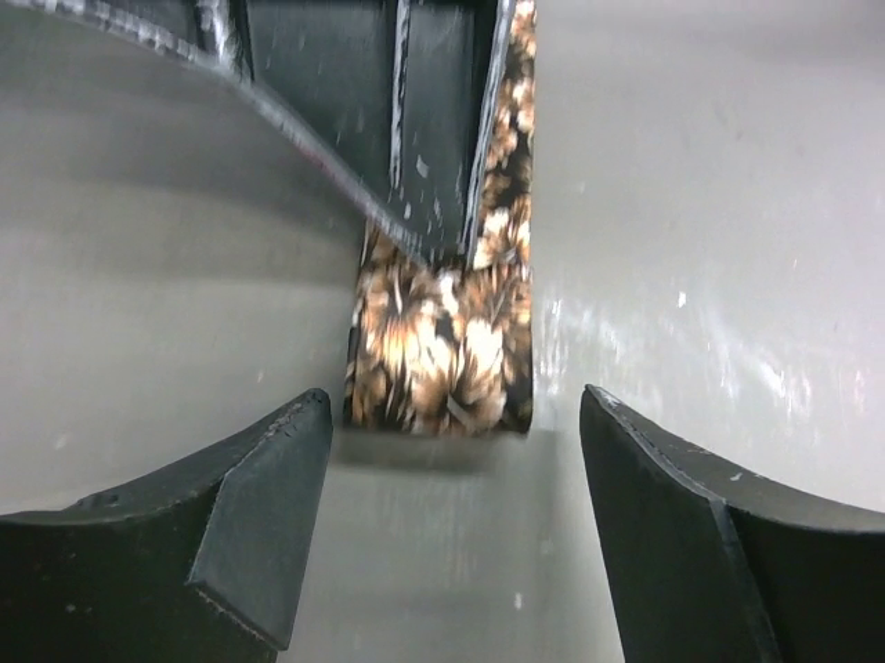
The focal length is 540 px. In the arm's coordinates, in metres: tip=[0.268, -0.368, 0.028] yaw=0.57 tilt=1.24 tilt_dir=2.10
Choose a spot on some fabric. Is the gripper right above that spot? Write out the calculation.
Fabric: pixel (440, 334)
Spot straight below the gripper: (453, 401)
Gap right in the image ≈ -0.005 m
Gap up in the image ≈ 0.016 m
Image right, in the arm's axes = (cos(yaw), sin(yaw)) = (cos(0.57), sin(0.57)) = (0.842, 0.540)
Image up, in the arm's axes = (-sin(yaw), cos(yaw)) = (-0.540, 0.842)
Move = gap right × image right + gap up × image up = -0.005 × (0.842, 0.540) + 0.016 × (-0.540, 0.842) = (-0.013, 0.011) m
Target = tip + move = (0.268, -0.368) + (-0.013, 0.011) = (0.255, -0.357) m
Length of the move = √((-0.013)² + 0.011²) = 0.017 m
Lined up (within 0.02 m)? 0.017 < 0.02, so yes
